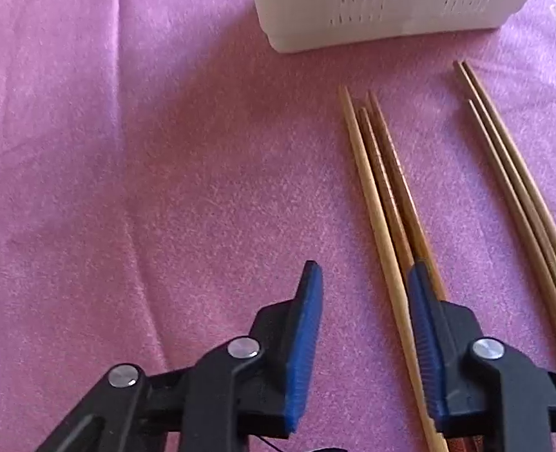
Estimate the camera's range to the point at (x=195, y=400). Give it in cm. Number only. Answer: 7.0
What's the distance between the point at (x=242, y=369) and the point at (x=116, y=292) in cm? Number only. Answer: 11.4
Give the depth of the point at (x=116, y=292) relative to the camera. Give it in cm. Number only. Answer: 17.1
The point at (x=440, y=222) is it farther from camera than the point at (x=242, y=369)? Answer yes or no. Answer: yes
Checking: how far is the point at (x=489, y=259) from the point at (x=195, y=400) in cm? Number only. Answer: 13.8
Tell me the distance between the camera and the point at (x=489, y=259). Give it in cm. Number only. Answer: 15.4
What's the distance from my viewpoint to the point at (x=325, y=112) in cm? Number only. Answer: 17.4
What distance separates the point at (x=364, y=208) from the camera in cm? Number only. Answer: 16.5
